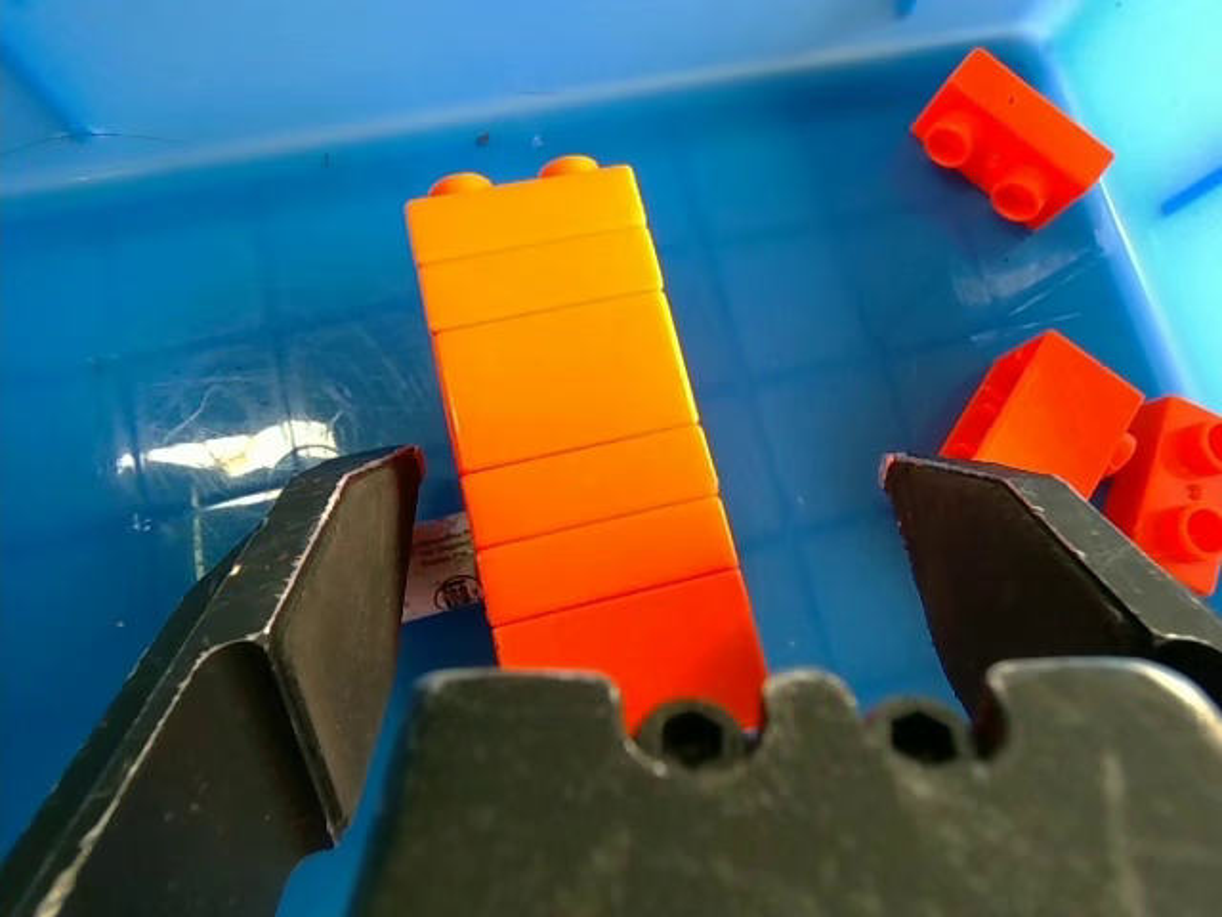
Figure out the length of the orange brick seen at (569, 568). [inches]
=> 1.2 inches.
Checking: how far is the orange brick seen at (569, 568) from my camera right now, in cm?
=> 9.1 centimeters.
